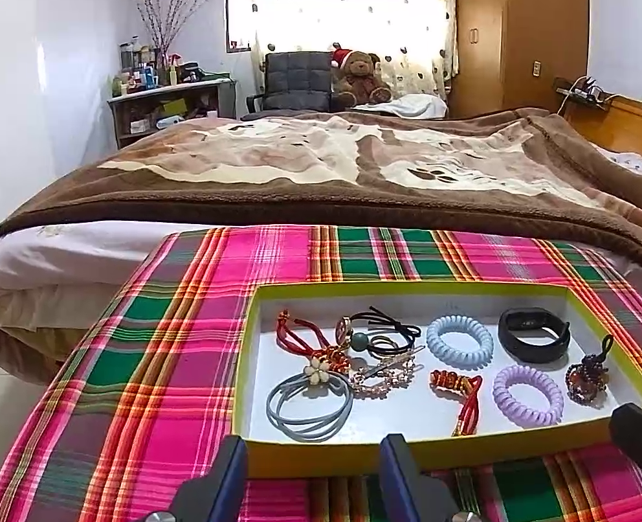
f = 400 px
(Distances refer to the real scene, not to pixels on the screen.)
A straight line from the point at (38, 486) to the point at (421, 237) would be 44.3 centimetres long.
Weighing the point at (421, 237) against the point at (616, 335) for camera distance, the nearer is the point at (616, 335).
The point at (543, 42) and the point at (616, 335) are 206.5 centimetres apart.
